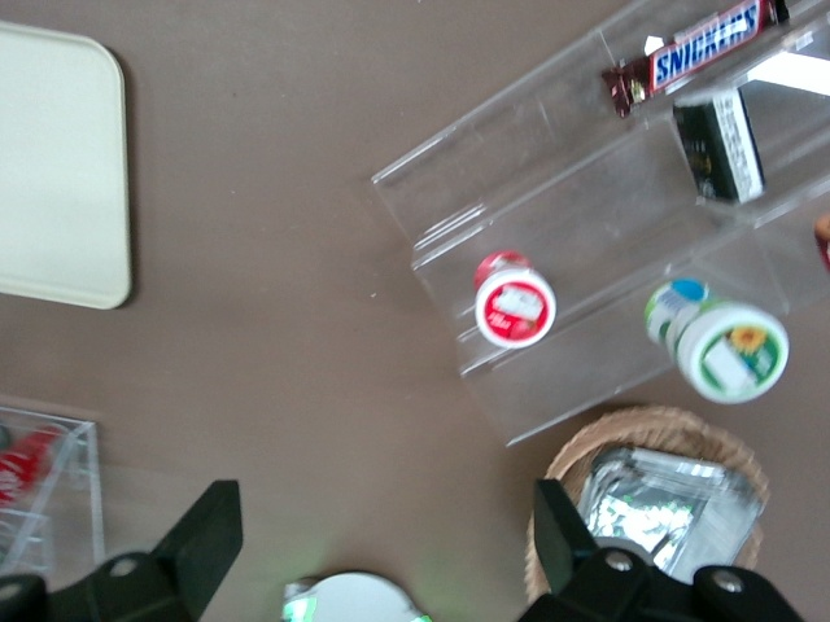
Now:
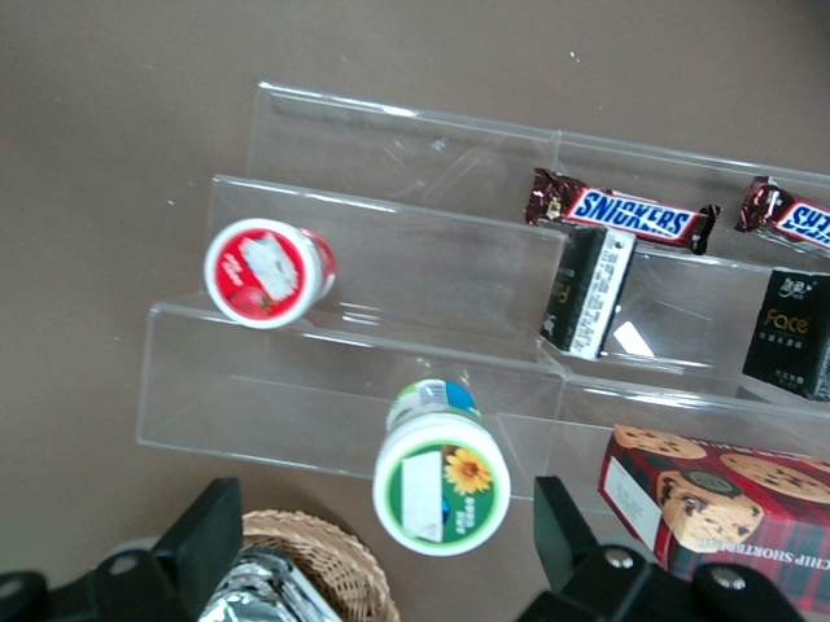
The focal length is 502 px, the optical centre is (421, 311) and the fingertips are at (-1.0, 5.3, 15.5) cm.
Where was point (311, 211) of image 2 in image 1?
[485, 241]
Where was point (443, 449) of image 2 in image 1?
[723, 338]
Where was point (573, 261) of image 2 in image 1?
[697, 137]
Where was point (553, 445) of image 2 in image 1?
[772, 267]
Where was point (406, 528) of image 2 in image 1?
[730, 393]
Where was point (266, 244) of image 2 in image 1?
[507, 293]
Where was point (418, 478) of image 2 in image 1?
[719, 363]
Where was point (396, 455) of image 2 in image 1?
[696, 360]
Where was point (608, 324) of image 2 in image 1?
[757, 158]
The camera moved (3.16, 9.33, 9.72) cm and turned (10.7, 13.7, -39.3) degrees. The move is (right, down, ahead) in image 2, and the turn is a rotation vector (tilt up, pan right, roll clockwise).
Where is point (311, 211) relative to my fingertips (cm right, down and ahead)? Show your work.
In image 1: (485, 241)
Lens distortion: small
Corrected for the turn = (485, 241) rotated by (-10.7, -13.7, 39.3) degrees = (372, 345)
Disparity in y = 345 - 211 = 134 px
Pixels from centre = 345 - 311 = 34 px
Depth = (focal length × move down - pixels from centre × move ahead) / disparity = (502 × 9.33 - 34 × 9.72) / 134 = (4683.66 - 330.48) / 134 = 4353.18 / 134 = 32.5 cm
Right of the camera = (x - centre x) × depth / focal length = (311 - 421) × 32.5 / 502 = -7.1 cm
Down from the camera = (y - centre y) × depth / focal length = (211 - 311) × 32.5 / 502 = -6.5 cm
Offset = (right, down, depth) - fingertips = (-7.1, -6.5, 32.5) - (-1.0, 5.3, 15.5) = (-6.1, -11.8, 17.0) cm
Between the fingers? no
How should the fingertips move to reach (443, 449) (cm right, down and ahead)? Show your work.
In image 1: (723, 338)
Lens distortion: small
Corrected for the turn = (723, 338) rotated by (-10.7, -13.7, 39.3) degrees = (488, 563)
Disparity in y = 563 - 449 = 114 px
Pixels from centre = 563 - 311 = 252 px
Depth = (focal length × move down - pixels from centre × move ahead) / disparity = (502 × 9.33 - 252 × 9.72) / 114 = (4683.66 - 2449.44) / 114 = 2234.22 / 114 = 19.6 cm
Right of the camera = (x - centre x) × depth / focal length = (443 - 421) × 19.6 / 502 = 0.9 cm
Down from the camera = (y - centre y) × depth / focal length = (449 - 311) × 19.6 / 502 = 5.4 cm
Offset = (right, down, depth) - fingertips = (0.9, 5.4, 19.6) - (-1.0, 5.3, 15.5) = (1.9, 0.1, 4.1) cm
Between the fingers? no
